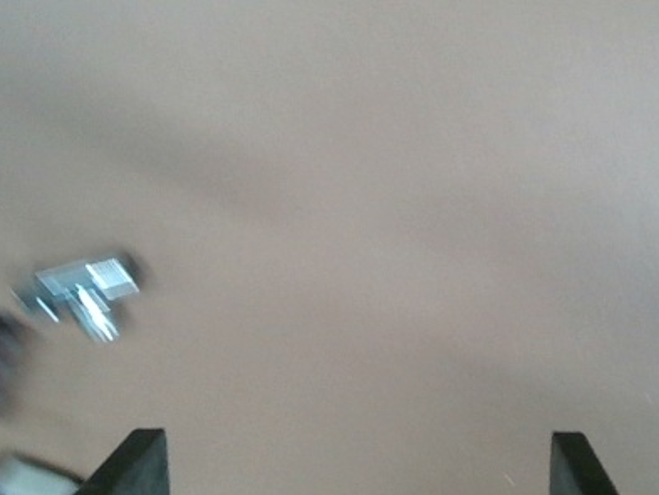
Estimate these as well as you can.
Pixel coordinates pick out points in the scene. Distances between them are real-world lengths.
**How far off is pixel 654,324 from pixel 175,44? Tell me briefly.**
distance from pixel 175,44 to pixel 654,324 is roughly 30.2 centimetres

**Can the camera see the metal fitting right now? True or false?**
True

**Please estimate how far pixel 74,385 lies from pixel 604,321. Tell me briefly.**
The straight-line distance between pixel 74,385 and pixel 604,321 is 30.3 centimetres.

